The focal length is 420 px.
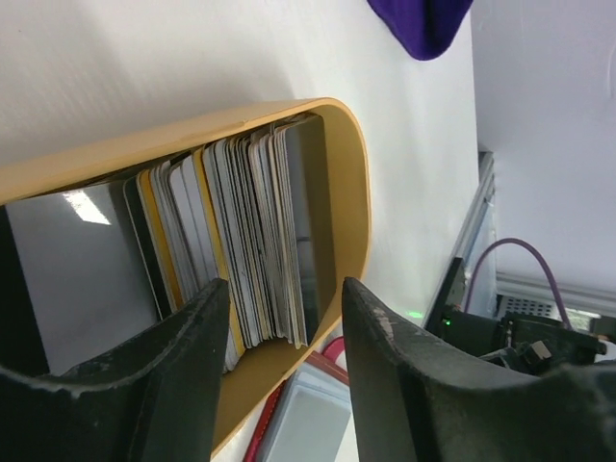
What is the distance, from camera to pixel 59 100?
119mm

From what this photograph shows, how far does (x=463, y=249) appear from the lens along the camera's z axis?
54.9cm

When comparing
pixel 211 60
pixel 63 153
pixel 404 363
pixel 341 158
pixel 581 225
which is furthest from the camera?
pixel 581 225

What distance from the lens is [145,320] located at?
0.135 metres

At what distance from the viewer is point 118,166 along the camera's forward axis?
0.094 metres

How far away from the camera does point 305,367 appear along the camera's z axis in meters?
0.247

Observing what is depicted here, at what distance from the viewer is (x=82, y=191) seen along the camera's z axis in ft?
0.365

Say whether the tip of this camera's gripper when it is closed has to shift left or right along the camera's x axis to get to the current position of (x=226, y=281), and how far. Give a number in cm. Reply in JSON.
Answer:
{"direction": "left", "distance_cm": 1.8}

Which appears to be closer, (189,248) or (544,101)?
(189,248)

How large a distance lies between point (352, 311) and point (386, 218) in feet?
0.744

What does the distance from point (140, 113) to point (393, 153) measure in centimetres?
22.7

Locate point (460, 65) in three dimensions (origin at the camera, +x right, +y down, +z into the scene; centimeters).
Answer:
(15.9, -17.3, 44.3)

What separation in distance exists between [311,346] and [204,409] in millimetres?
80

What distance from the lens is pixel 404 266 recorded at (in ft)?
1.274

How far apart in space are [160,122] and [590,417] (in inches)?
5.85

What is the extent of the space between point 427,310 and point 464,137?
8.16 inches

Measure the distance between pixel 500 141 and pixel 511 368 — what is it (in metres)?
0.488

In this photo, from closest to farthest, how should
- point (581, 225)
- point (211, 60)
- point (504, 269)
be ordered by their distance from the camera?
1. point (211, 60)
2. point (581, 225)
3. point (504, 269)

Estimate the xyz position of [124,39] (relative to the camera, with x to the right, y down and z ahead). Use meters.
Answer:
(-0.060, -0.063, 0.133)

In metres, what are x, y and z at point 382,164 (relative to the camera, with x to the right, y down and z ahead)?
(0.055, -0.050, 0.315)

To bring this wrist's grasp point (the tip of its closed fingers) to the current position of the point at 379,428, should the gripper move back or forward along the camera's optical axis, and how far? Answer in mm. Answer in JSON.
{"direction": "back", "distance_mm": 63}

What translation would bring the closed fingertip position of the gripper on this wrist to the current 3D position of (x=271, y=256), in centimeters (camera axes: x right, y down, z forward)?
(-0.4, -1.0, 0.4)

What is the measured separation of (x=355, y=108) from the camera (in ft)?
0.879

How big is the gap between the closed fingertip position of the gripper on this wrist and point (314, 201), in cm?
3.6

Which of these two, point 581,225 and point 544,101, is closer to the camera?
point 544,101

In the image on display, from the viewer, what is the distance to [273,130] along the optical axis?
14.1 centimetres
